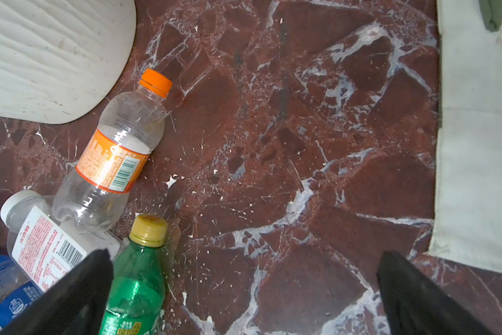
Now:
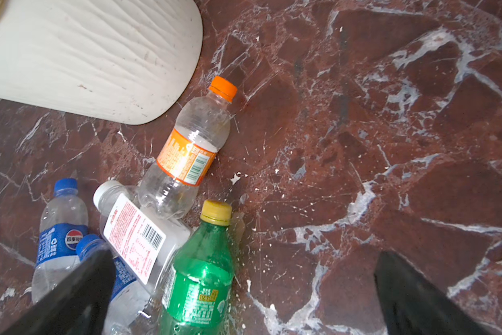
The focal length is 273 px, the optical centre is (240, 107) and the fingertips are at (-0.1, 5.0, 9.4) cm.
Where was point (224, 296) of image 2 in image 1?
[148, 327]
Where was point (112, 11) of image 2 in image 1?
out of view
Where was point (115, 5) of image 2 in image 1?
out of view
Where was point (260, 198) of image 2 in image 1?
[198, 202]
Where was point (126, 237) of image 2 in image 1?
[39, 257]
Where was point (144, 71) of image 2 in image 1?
[59, 61]
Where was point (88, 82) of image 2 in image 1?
out of view
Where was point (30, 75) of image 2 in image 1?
out of view
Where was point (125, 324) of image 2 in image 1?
out of view
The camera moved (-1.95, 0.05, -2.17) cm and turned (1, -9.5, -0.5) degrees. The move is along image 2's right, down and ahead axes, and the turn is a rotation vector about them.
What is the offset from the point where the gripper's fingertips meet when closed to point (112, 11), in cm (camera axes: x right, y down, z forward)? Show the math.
Match in image 1: out of view, so can't triangulate
Estimated depth ≈ 26.6 cm
Right of the camera ≈ -12.5 cm
Down from the camera ≈ -8.8 cm
From the fingertips = (right, down, depth) − fingertips = (-12.5, -8.8, 26.6) − (-0.1, 5.0, 9.4) = (-12.4, -13.8, 17.2) cm
Is that point where the fingertips would close? no
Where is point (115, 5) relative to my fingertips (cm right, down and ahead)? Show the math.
Match in image 1: out of view, so can't triangulate
Estimated depth ≈ 26.6 cm
Right of the camera ≈ -12.2 cm
Down from the camera ≈ -9.3 cm
From the fingertips = (right, down, depth) − fingertips = (-12.2, -9.3, 26.6) − (-0.1, 5.0, 9.4) = (-12.1, -14.3, 17.2) cm
Is that point where the fingertips would close? no
